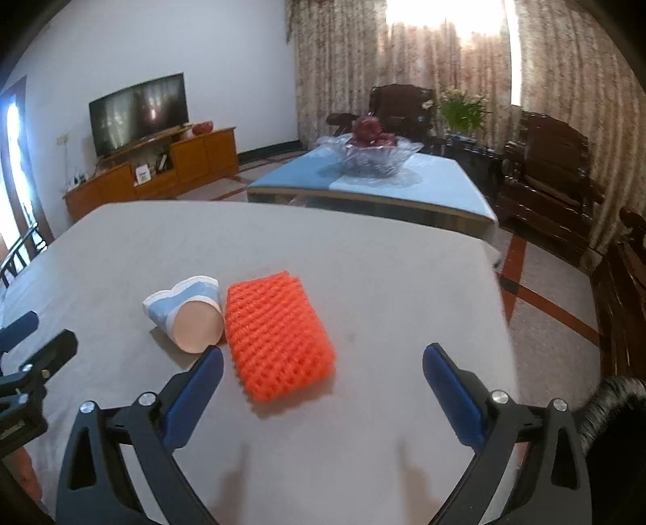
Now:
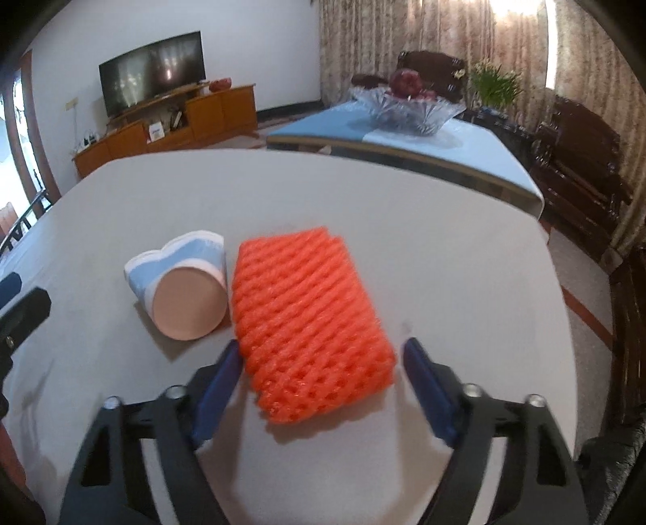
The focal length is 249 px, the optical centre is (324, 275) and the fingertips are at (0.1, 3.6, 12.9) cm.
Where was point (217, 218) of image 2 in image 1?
[210, 265]
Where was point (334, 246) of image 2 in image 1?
[292, 285]
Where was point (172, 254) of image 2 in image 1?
[181, 292]
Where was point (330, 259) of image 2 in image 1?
[289, 294]
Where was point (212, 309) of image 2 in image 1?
[214, 330]
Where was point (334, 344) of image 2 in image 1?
[290, 347]
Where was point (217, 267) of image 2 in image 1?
[216, 301]
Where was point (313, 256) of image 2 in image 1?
[278, 293]
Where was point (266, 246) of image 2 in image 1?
[246, 288]
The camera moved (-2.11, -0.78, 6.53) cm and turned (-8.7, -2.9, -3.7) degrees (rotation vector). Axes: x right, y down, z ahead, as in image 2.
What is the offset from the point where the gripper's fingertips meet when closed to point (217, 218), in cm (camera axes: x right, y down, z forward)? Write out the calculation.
Match in image 1: (210, 265)
Lens distortion: small
With the camera's turn undone = (210, 265) rotated by (8.7, 2.9, 3.7) degrees = (225, 220)
Shift in x = 225 − 217 = 8 px, too small to triangulate
Depth by eye ≈ 23.5 cm
Right of the camera ≈ -11.0 cm
Down from the camera ≈ -5.8 cm
From the fingertips = (right, down, depth) − fingertips = (-11.0, -5.8, 23.5) − (0.1, 3.6, 12.9) = (-11.1, -9.4, 10.6) cm
Is that point where the fingertips would close? no
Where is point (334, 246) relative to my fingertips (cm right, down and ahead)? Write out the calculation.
Match in image 1: (292, 285)
Lens distortion: small
With the camera's turn undone = (292, 285) rotated by (8.7, 2.9, 3.7) degrees = (305, 245)
Shift in x = 305 − 334 = -29 px
Pixels from centre = 305 − 324 = -19 px
Depth = (focal length × move right − pixels from centre × move ahead) / shift = (249 × (-2.11) − (-19) × 6.53) / (-29) = (-525.39 − (-124.07)) / (-29) = -401.32 / (-29) = 13.8 cm
Right of the camera = (x − centre x) × depth / focal length = (334 − 324) × 13.8 / 249 = 0.6 cm
Down from the camera = (y − centre y) × depth / focal length = (246 − 275) × 13.8 / 249 = -1.6 cm
From the fingertips = (right, down, depth) − fingertips = (0.6, -1.6, 13.8) − (0.1, 3.6, 12.9) = (0.5, -5.2, 0.9) cm
Is that point where the fingertips would close? no
